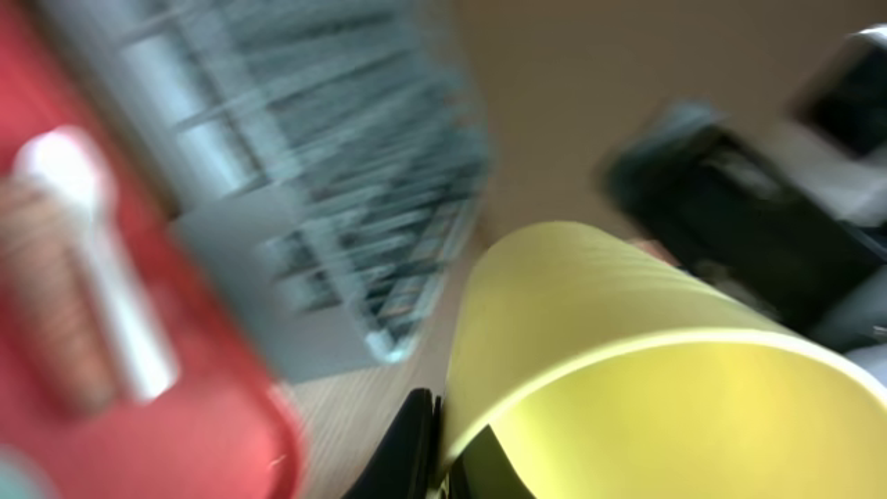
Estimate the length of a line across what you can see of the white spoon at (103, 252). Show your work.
True span ≈ 15.5 cm
Edge pixels: (43, 135), (172, 385)
Span in the image = √((172 - 43)² + (385 - 135)²) = 281 px
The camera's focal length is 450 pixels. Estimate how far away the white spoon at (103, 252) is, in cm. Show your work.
Distance = focal length × true span / span in the image = 450 × 15.5 / 281 = 24.8 cm
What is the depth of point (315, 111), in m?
0.440
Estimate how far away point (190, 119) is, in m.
0.270
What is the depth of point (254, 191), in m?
0.283
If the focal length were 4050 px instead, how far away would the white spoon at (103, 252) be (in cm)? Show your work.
Distance = focal length × true span / span in the image = 4050 × 15.5 / 281 = 223.4 cm
